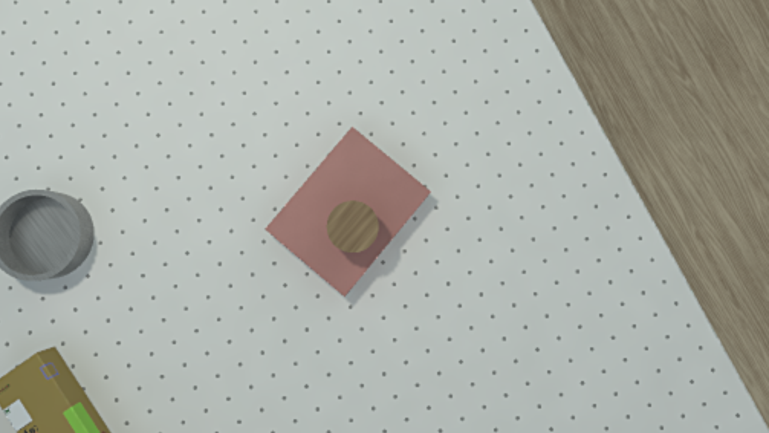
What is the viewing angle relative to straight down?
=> about 3 deg
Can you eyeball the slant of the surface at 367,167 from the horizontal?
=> about 0 deg
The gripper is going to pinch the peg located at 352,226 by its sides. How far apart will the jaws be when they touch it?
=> about 3.2 centimeters
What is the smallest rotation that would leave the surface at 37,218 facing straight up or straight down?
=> about 0 deg
